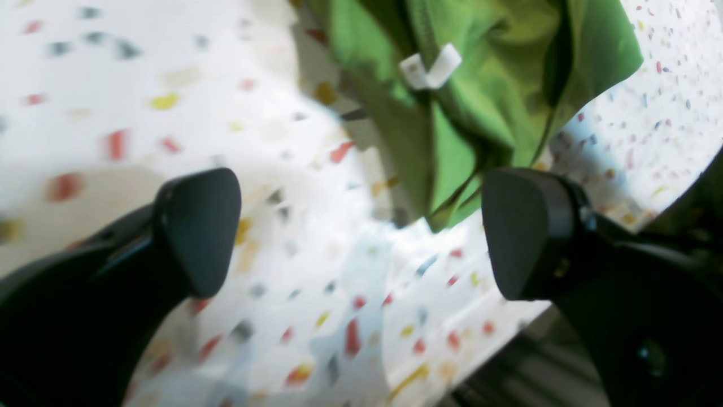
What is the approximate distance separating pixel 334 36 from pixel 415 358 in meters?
0.185

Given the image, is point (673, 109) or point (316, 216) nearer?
point (316, 216)

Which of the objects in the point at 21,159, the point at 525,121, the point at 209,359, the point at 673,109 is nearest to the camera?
the point at 21,159

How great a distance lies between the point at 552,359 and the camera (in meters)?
0.265

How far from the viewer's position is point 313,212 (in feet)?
0.541

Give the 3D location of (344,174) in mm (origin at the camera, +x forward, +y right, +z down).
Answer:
(171, -13, -18)

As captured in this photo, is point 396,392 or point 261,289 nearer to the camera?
point 261,289

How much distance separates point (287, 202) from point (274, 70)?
0.218ft

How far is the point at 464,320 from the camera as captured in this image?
8.20 inches

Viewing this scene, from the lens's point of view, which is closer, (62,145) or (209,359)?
(62,145)

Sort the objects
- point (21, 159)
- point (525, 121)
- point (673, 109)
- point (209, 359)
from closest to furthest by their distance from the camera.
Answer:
point (21, 159) < point (209, 359) < point (525, 121) < point (673, 109)

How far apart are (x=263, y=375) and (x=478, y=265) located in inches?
5.86

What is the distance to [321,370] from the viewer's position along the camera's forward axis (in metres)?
0.168

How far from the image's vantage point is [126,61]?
130 mm

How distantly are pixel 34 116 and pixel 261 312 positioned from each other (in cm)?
12.3

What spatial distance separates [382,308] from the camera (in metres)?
0.183

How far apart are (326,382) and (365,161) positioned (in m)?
0.126

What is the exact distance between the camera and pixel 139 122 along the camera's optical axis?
132 millimetres

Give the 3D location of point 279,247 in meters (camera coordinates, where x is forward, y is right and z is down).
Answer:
(0.159, -0.045, 0.021)

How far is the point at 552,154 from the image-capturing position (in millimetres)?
255

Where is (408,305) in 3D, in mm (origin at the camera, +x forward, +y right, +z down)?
(191, 25, 61)

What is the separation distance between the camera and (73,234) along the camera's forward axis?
0.124 m

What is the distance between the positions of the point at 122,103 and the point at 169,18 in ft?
0.143
